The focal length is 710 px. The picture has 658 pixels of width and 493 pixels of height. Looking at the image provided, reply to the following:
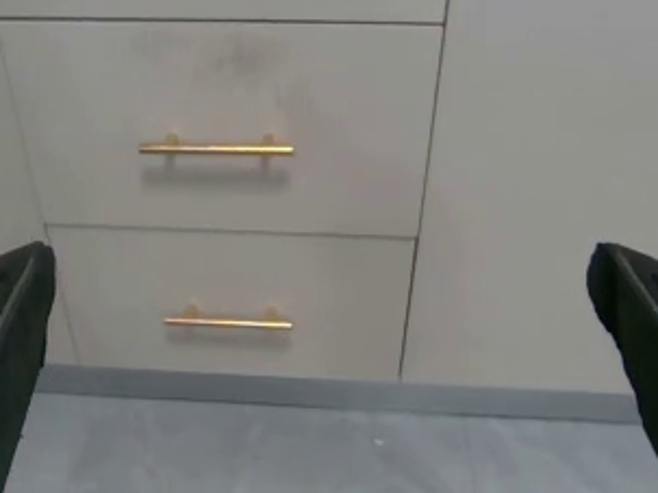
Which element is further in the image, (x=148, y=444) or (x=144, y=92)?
(x=148, y=444)

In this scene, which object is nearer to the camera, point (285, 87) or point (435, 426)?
point (285, 87)

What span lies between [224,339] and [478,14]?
1.688 feet

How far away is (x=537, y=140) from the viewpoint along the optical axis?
2.531 feet

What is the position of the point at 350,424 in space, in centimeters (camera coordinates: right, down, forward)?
(2.7, 24.3, 96.5)

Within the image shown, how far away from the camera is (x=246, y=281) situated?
0.883 metres

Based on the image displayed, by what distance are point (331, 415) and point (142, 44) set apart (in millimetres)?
547

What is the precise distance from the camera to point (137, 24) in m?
0.684

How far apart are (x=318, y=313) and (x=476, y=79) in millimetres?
354

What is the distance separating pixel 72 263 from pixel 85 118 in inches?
8.19

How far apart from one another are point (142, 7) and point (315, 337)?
46.7 cm

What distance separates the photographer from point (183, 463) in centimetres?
91.2

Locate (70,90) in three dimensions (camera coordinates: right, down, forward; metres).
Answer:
(-0.269, -0.162, 0.724)

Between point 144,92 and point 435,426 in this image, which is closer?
point 144,92

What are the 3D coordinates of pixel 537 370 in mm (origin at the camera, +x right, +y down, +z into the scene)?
(283, 171, 991)

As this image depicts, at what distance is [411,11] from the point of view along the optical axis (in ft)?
2.243

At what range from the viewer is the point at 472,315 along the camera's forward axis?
3.041 feet

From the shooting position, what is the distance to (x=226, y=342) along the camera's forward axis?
3.121ft

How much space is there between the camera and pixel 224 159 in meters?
0.778

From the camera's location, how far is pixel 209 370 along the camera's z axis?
990 mm

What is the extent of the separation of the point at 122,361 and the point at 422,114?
1.782 ft
